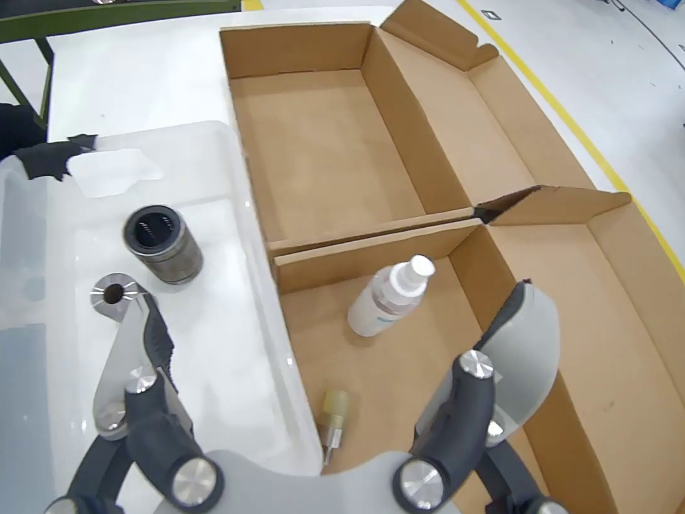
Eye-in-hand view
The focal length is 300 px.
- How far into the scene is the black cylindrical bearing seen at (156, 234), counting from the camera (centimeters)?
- Estimated at 28.7 cm.
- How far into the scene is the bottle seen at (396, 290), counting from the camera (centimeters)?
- Estimated at 20.7 cm.
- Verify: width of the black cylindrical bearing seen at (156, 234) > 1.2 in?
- Yes
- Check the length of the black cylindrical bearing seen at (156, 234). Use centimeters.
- Roughly 7.8 cm.
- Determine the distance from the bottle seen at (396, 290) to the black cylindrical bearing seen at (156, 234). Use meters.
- Looks like 0.229 m.
